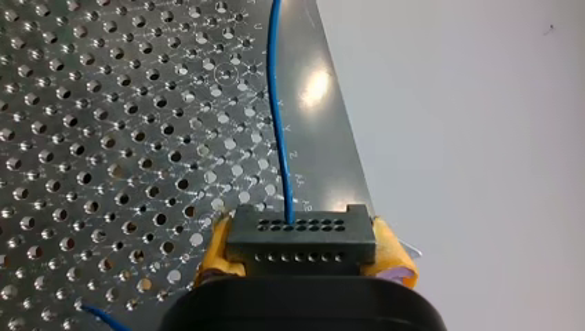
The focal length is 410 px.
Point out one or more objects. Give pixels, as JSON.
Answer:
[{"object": "black connector", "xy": [304, 243]}, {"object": "blue cable", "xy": [279, 124]}]

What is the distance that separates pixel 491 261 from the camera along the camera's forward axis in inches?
13.48

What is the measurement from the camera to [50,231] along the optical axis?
0.899ft

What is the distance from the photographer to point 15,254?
0.881 ft

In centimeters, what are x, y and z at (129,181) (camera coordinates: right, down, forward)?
(-11.3, 0.3, 28.5)

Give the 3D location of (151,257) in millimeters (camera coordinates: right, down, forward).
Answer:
(-97, 54, 282)

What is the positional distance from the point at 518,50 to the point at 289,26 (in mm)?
199

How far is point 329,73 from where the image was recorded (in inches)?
12.58

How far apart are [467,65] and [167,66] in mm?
239

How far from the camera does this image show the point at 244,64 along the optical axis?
307 millimetres

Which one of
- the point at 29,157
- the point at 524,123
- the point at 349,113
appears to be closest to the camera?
the point at 29,157

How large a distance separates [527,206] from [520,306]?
0.08 meters

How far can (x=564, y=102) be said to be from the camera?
1.176 ft

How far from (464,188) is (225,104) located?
20.2 cm

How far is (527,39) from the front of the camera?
359mm

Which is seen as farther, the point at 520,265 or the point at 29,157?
the point at 520,265

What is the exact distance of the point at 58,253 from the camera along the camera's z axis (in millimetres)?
273

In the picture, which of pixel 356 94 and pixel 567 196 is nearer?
pixel 356 94
